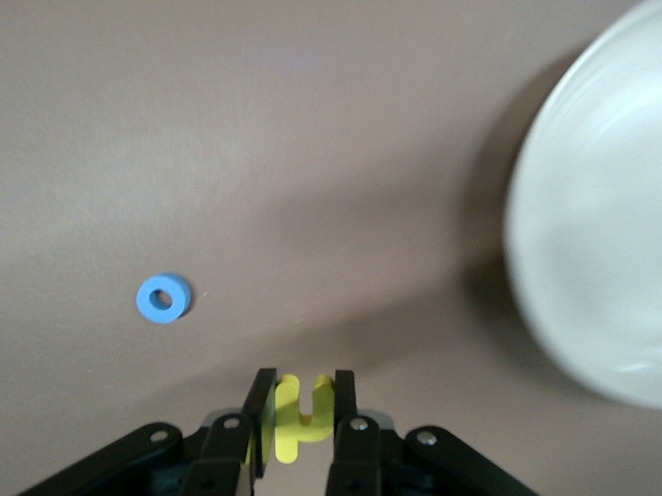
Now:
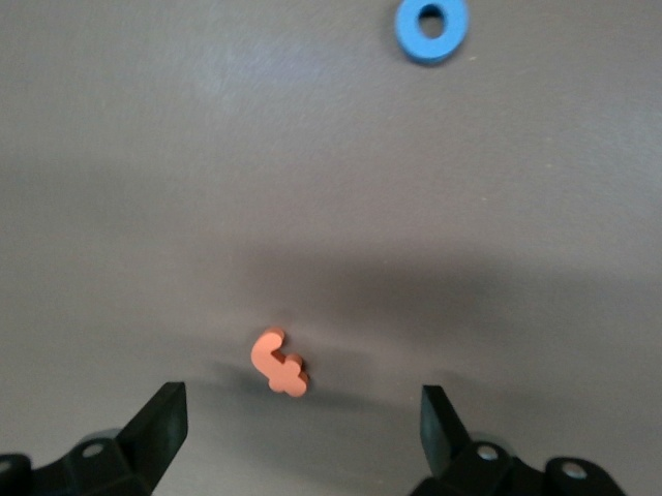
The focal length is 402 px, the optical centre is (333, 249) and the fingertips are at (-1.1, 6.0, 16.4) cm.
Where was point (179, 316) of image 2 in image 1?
out of view
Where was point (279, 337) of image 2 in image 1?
out of view
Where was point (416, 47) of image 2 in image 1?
[156, 317]
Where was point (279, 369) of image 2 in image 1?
out of view
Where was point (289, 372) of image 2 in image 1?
out of view
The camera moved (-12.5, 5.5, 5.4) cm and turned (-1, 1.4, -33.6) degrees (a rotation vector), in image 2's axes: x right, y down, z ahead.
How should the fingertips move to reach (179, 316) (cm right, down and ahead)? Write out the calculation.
In image 1: out of view, so can't triangulate
Depth: about 17.8 cm
Right of the camera = (x - centre x) * depth / focal length = (179 - 333) * 17.8 / 402 = -6.8 cm
Down from the camera = (y - centre y) * depth / focal length = (316 - 249) * 17.8 / 402 = 3.0 cm
From the fingertips = (right, down, depth) - fingertips = (-6.8, 3.0, 17.8) - (-1.1, 6.0, 16.4) = (-5.7, -3.0, 1.4) cm
Would the fingertips close on that exact spot? no
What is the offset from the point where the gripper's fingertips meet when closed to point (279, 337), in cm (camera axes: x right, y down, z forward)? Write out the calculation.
In image 1: out of view, so can't triangulate
Depth: about 16.9 cm
Right of the camera = (x - centre x) * depth / focal length = (279 - 333) * 16.9 / 402 = -2.3 cm
Down from the camera = (y - centre y) * depth / focal length = (337 - 249) * 16.9 / 402 = 3.7 cm
From the fingertips = (right, down, depth) - fingertips = (-2.3, 3.7, 16.9) - (-1.1, 6.0, 16.4) = (-1.2, -2.3, 0.5) cm
Would the fingertips close on that exact spot? no
